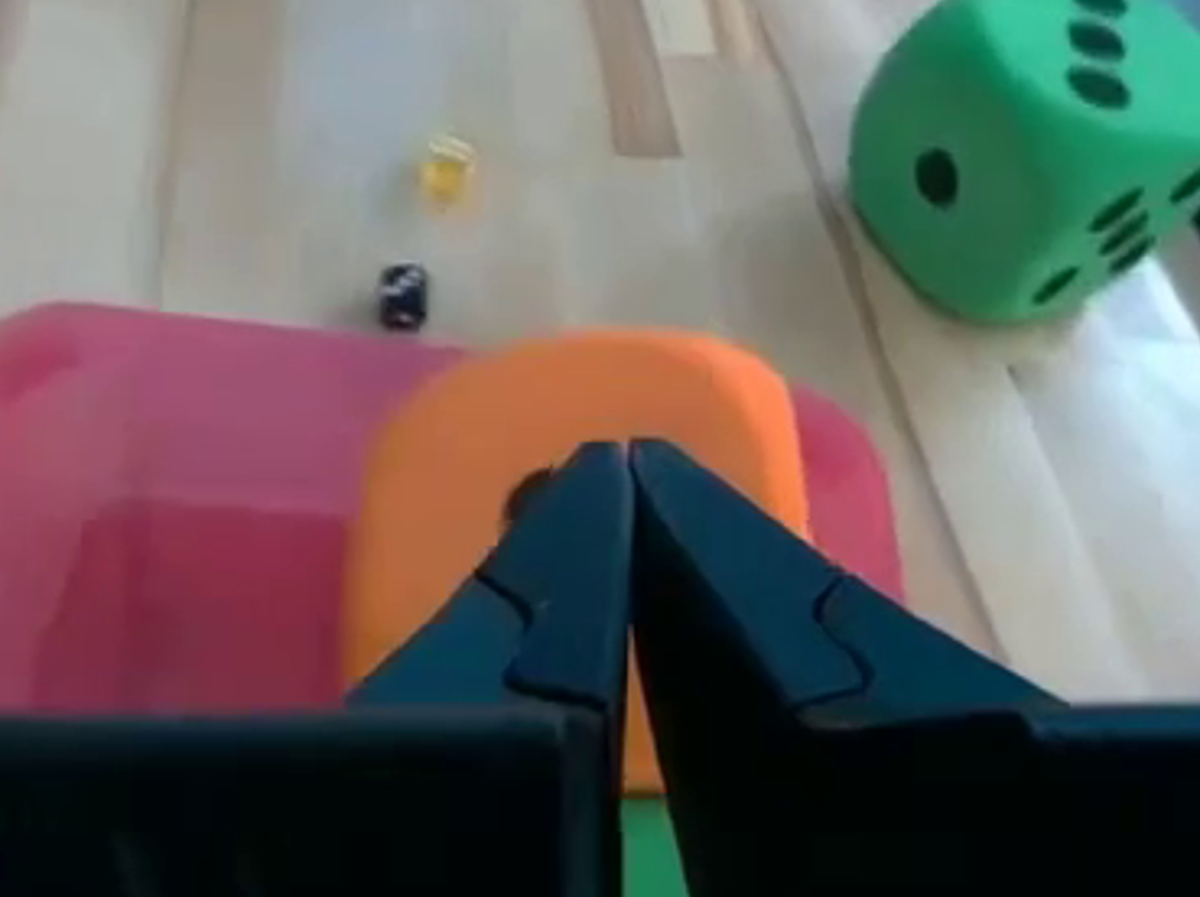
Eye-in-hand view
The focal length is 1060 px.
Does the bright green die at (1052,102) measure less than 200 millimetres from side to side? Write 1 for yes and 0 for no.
1
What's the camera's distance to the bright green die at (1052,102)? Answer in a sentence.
The camera sees the bright green die at (1052,102) at a depth of 275 millimetres.
